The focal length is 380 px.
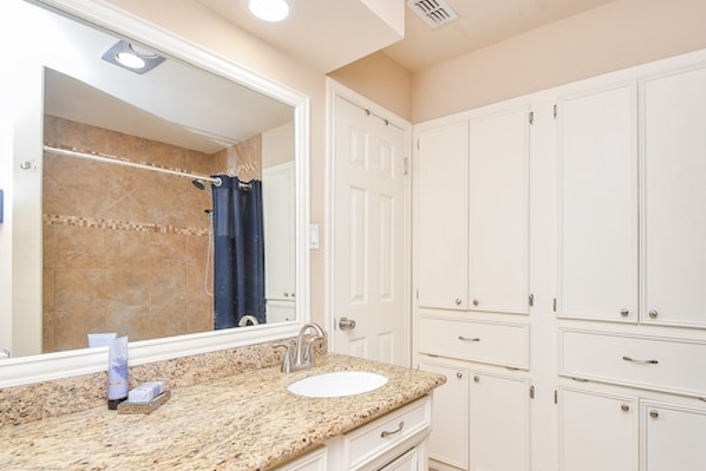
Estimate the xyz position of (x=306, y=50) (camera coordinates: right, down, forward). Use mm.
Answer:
(-198, -824, 1756)

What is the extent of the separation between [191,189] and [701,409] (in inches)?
89.7

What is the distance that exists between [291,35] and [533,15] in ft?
4.39

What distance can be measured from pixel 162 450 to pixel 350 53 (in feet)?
5.48

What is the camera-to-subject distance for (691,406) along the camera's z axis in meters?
1.47

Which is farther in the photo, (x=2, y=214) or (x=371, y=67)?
(x=371, y=67)

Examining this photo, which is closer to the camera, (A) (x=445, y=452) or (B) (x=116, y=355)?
(B) (x=116, y=355)

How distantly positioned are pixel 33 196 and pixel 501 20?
222 cm

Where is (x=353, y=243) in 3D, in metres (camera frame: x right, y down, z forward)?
(0.01, 0.05, 2.07)

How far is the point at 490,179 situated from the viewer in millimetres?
2170

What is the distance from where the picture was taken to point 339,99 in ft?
6.71

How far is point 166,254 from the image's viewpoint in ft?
4.58

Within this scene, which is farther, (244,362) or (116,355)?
(244,362)

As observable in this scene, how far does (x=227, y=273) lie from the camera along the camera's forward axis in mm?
1546

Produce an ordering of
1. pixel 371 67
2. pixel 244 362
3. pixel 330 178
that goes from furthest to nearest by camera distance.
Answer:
pixel 371 67 > pixel 330 178 > pixel 244 362

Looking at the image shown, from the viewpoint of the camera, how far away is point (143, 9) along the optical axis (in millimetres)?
1345

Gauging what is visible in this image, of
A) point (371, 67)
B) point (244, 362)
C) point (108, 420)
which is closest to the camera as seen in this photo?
point (108, 420)

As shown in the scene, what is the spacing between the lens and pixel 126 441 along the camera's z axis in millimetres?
909

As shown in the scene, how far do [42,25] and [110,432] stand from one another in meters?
1.13

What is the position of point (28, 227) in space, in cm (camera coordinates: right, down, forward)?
(-89, -2, 112)

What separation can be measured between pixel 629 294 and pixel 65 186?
2.24 metres

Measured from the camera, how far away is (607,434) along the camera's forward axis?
1665 millimetres

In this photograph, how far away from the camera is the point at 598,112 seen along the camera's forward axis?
1818 mm
